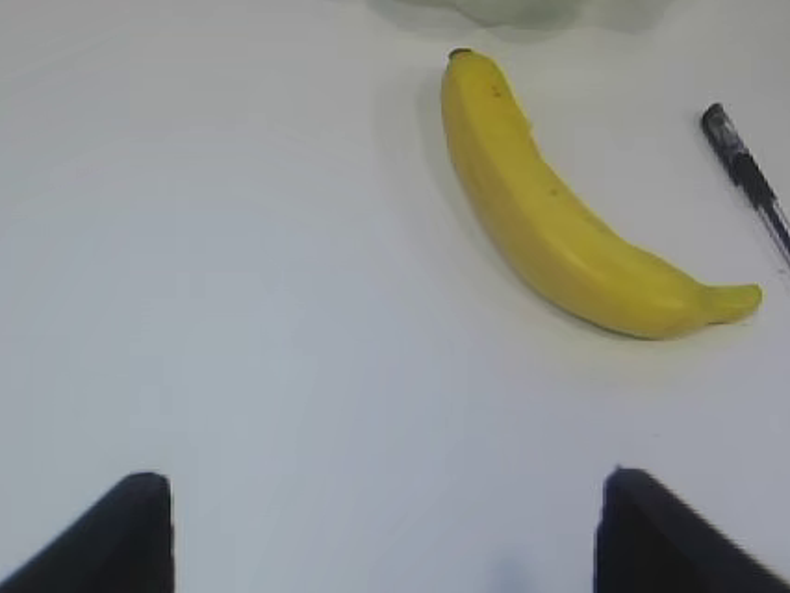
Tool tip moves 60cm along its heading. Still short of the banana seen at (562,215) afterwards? Nope
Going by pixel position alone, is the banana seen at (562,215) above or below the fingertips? Above
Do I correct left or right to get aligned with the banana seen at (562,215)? Right
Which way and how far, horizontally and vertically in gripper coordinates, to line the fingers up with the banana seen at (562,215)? Right 7.9cm, then down 3.5cm
